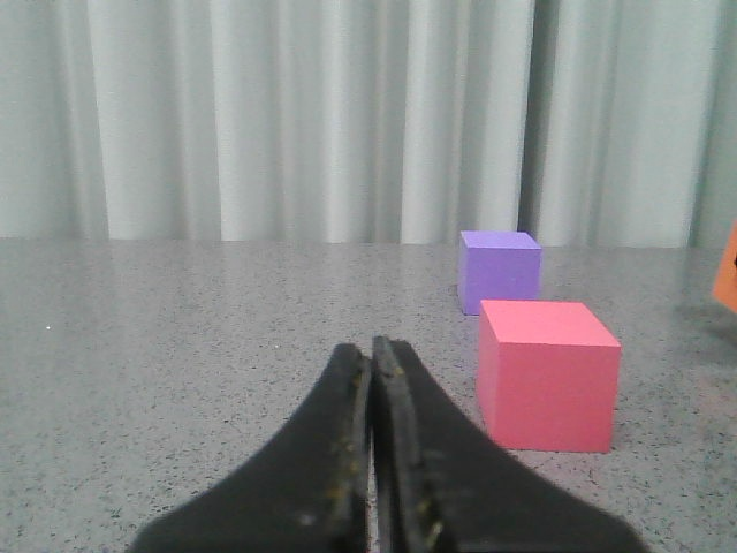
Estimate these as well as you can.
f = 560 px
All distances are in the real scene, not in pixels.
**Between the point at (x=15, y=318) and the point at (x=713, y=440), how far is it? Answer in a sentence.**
The distance is about 0.500 metres.

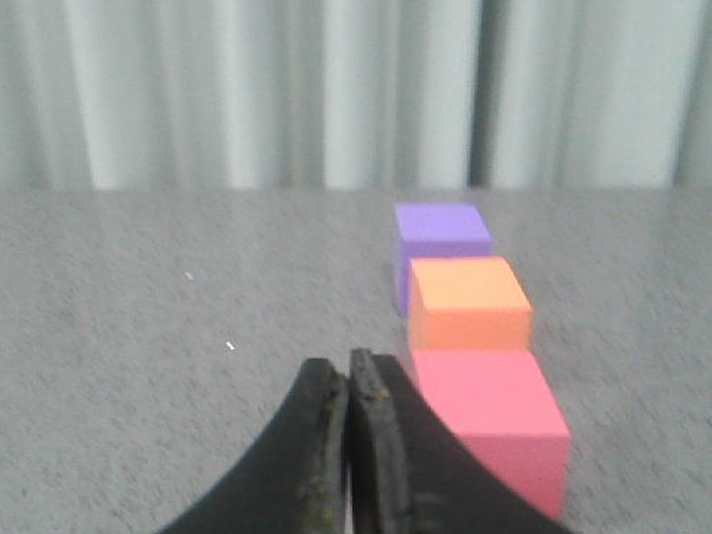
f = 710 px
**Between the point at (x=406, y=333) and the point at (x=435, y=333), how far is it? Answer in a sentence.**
The distance is about 0.085 metres.

